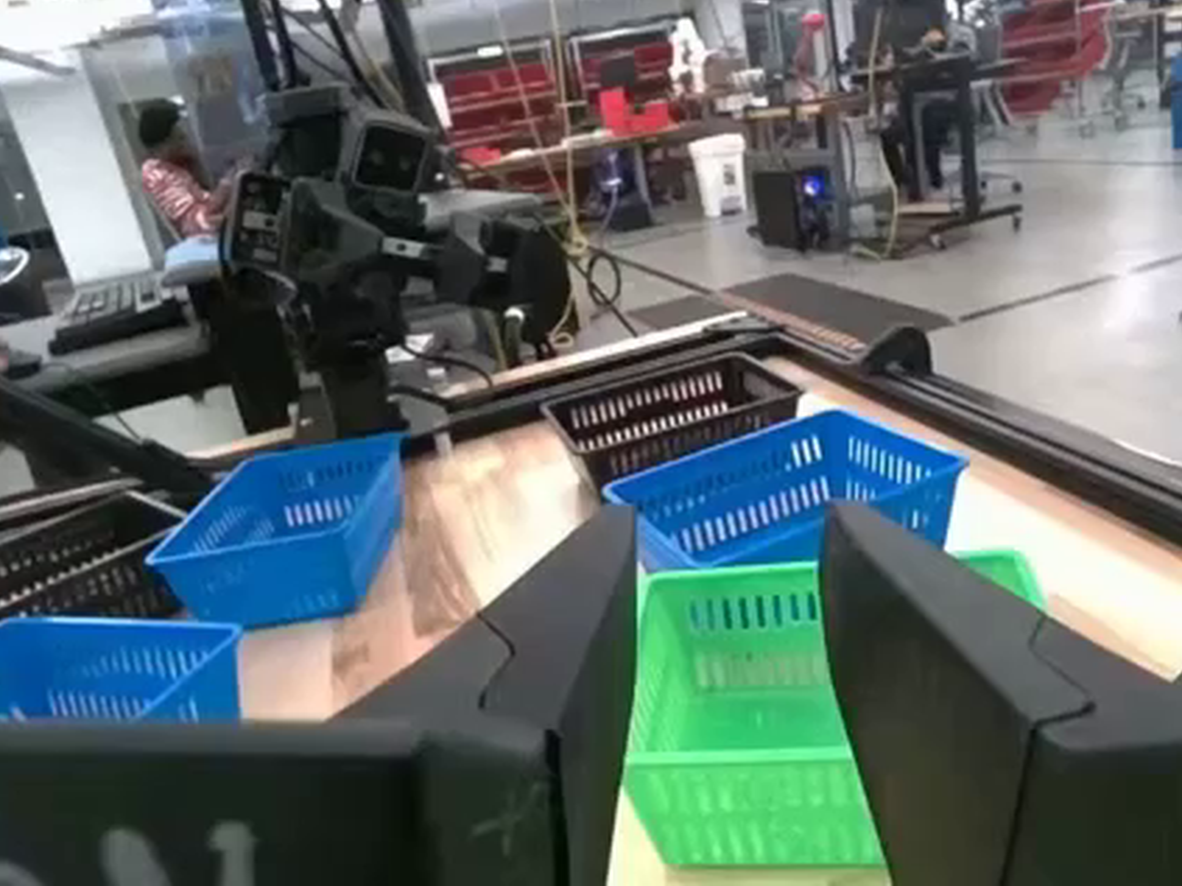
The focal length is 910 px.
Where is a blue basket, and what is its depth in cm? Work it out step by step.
Pixel: (272, 560)
Edge pixels: (149, 561), (399, 517)
Size in pixels = sqrt((399 - 149)**2 + (561 - 517)**2) = 254 px
Actual size ~ 14.3 cm
Distance = focal length * actual size / size in pixels = 910 * 14.3 / 254 = 51.2 cm
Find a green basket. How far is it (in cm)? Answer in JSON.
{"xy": [741, 786], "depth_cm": 28.6}
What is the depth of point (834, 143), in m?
4.364
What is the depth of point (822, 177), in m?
4.385
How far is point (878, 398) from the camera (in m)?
0.669
